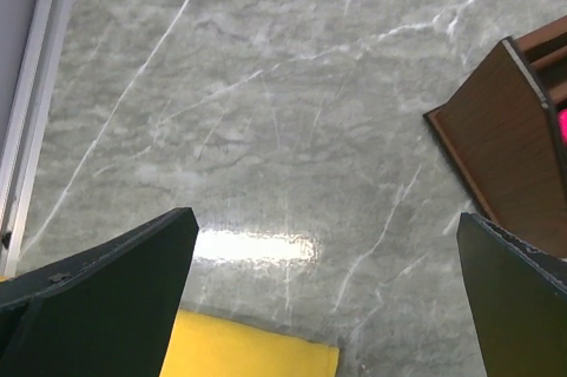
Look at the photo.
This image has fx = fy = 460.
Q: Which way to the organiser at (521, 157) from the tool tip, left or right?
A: Right
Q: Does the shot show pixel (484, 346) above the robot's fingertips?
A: No
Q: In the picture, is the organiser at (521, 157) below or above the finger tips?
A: Above
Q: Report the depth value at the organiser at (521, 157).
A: 283 mm
